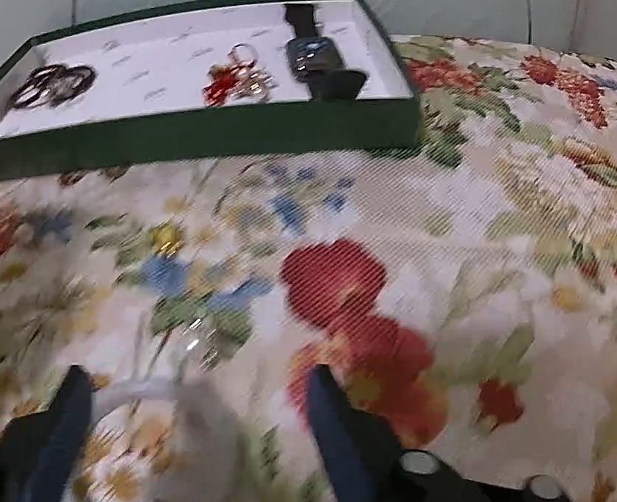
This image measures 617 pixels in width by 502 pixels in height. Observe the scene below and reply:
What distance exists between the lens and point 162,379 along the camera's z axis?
165 millimetres

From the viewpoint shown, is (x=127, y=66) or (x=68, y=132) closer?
(x=68, y=132)

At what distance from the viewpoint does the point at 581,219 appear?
22.4 centimetres

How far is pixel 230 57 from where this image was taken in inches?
13.49

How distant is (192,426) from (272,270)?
78 mm

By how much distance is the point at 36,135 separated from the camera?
22.6 cm

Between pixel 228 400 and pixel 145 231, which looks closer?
pixel 228 400

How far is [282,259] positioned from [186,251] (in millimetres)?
46

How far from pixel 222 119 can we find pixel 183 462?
172 mm

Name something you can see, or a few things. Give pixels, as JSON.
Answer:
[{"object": "pale bangle", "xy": [159, 468]}]

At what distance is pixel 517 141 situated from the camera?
0.270 m

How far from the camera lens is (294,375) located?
0.551ft

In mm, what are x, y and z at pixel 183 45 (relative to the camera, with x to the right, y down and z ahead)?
(-104, -186, 367)

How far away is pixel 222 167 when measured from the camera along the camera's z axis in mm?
251

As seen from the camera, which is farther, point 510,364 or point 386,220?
point 386,220

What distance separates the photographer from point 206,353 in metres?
0.174

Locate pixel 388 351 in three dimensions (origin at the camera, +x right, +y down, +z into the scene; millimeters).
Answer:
(33, 39, 175)

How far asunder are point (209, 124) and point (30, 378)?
0.159m
